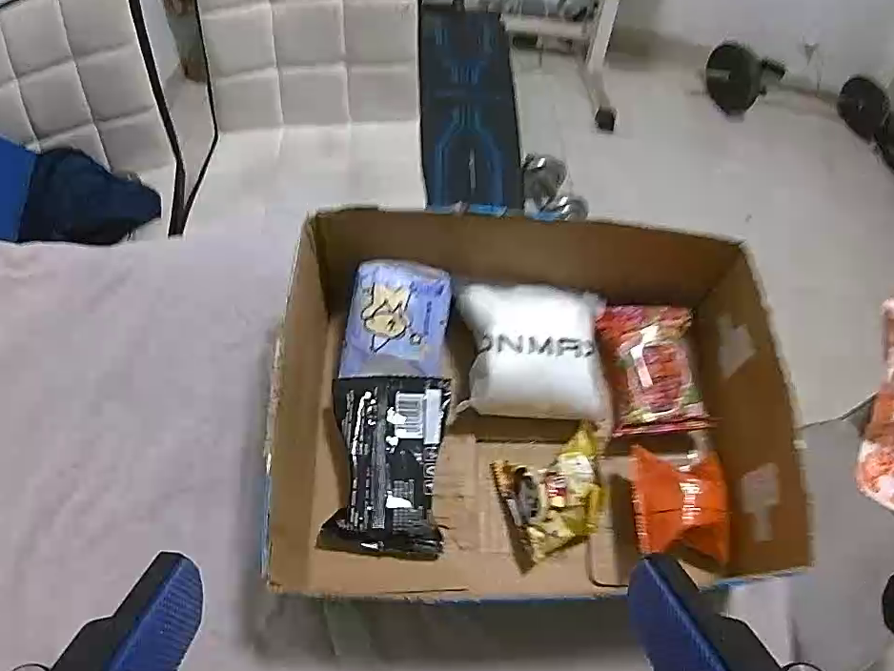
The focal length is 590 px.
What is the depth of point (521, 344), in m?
0.402
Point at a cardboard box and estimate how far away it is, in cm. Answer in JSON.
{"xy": [627, 263], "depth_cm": 42.2}
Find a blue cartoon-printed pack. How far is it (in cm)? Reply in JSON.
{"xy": [399, 307], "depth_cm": 40.9}
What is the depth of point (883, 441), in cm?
73.4
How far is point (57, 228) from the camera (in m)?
0.835
